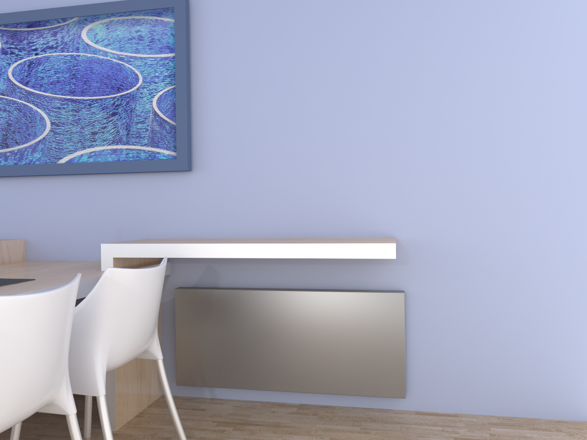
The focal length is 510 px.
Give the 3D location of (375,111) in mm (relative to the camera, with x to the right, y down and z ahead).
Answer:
(402, -530, 2482)

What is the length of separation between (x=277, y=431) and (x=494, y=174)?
154 cm

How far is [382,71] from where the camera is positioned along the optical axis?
2474mm

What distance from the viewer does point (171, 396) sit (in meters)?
2.12

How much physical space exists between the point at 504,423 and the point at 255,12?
2313mm

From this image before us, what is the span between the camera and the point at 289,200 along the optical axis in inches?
101

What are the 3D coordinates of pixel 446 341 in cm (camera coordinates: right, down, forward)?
(73, 58, 243)

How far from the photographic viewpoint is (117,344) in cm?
177

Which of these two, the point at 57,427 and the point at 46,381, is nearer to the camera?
the point at 46,381

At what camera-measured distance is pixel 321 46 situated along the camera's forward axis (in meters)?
2.53

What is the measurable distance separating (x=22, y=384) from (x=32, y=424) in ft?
4.34

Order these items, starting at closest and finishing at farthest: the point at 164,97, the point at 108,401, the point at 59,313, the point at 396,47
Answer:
the point at 59,313
the point at 108,401
the point at 396,47
the point at 164,97

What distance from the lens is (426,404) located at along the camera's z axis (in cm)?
245

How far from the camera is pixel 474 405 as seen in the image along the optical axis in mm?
2409

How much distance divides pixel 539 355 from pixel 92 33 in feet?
9.06

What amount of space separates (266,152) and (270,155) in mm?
27

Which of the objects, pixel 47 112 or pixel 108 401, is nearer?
pixel 108 401

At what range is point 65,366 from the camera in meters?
1.50

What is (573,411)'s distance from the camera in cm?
232

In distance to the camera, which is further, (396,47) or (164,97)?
(164,97)

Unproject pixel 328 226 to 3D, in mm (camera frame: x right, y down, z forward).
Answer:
(176, 30, 2537)

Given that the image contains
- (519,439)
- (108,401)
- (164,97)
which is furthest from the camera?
(164,97)

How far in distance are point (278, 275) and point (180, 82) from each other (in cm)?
111
